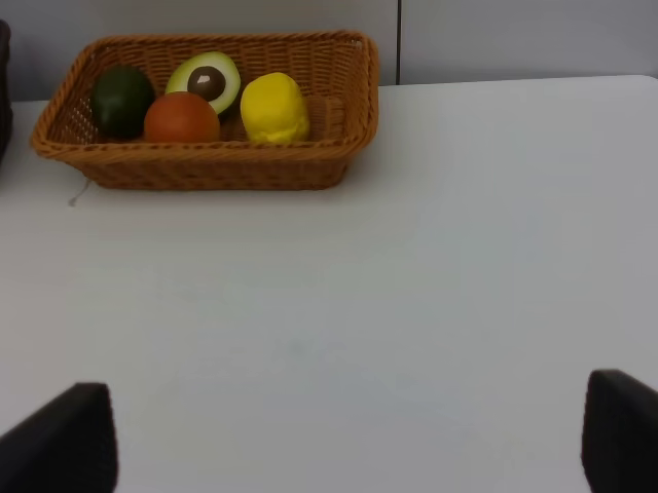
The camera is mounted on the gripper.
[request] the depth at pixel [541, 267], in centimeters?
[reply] It's about 47.4 cm away.
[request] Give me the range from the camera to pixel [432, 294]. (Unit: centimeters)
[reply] It's roughly 46.4 cm from the lens.
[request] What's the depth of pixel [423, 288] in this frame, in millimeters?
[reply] Maybe 468 mm.
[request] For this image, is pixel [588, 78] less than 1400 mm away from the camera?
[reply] yes
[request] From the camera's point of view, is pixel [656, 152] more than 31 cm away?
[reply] yes
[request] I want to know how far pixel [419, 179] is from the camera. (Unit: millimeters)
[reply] It's about 554 mm away.
